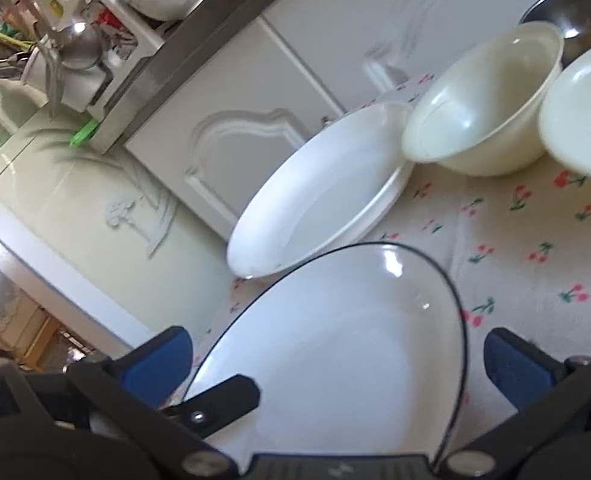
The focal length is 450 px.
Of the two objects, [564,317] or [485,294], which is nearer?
[564,317]

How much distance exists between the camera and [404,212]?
25.3 cm

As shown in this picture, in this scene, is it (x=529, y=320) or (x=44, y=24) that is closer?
(x=529, y=320)

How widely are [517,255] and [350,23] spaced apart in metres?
0.308

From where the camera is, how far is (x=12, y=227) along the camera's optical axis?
0.575 metres

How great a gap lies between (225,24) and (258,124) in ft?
0.464

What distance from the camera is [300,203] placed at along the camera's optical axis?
0.354 meters

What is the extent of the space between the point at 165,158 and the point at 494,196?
1.787 feet

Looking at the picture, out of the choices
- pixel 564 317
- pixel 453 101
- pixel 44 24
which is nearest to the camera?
pixel 564 317

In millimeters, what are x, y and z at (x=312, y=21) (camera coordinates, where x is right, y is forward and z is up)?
(13, 403, 213)

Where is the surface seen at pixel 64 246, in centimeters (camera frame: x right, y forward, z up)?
(-37.5, 66.3, -1.2)

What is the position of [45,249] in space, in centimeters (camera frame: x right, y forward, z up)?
(-37.9, 60.5, -1.6)

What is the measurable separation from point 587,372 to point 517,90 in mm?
190

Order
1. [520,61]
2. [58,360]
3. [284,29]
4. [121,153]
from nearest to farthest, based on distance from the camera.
[520,61] → [284,29] → [121,153] → [58,360]

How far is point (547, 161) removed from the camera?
0.193 m

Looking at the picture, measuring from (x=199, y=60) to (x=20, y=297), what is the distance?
7.461 ft

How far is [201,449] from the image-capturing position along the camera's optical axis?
6.3 centimetres

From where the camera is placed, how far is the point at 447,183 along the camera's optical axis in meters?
0.243

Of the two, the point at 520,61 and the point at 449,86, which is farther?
the point at 449,86

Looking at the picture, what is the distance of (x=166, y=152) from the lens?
0.640m

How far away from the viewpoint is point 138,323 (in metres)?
0.678

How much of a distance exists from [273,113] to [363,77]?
0.126m

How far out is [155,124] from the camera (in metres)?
0.605
